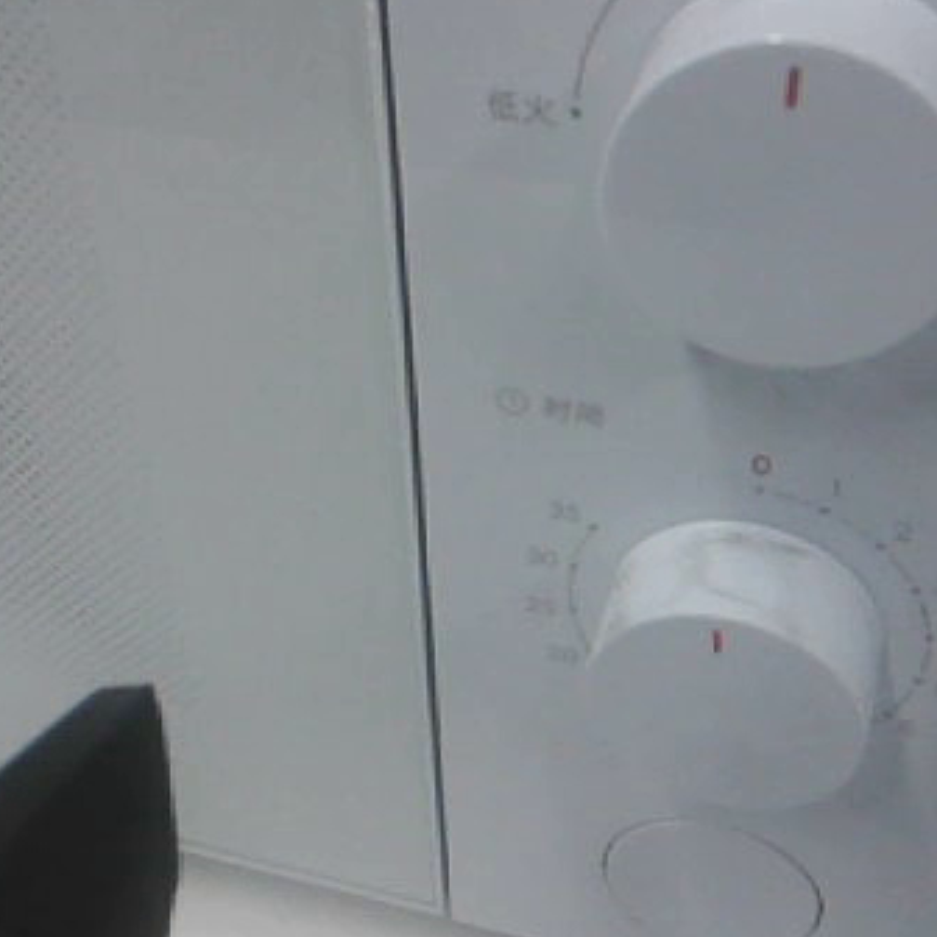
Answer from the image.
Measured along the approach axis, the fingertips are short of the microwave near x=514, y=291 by 6.5 cm.
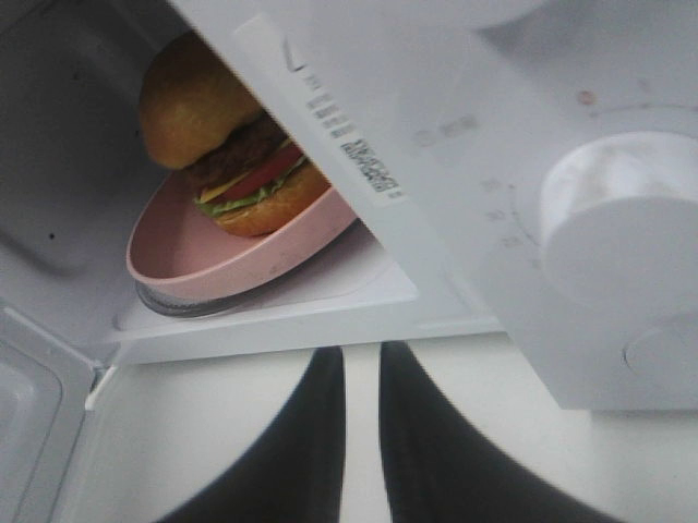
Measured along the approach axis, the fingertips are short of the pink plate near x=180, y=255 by 22.6 cm.
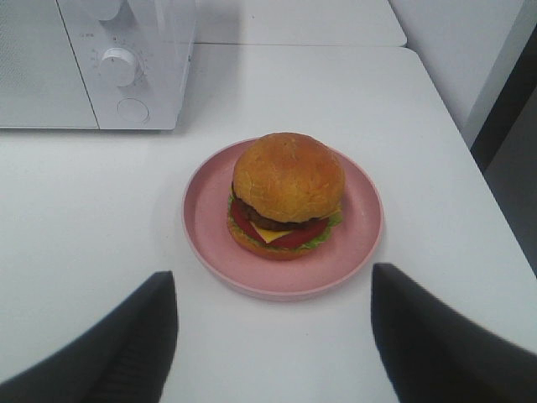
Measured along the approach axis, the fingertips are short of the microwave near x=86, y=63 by 37.9 cm.
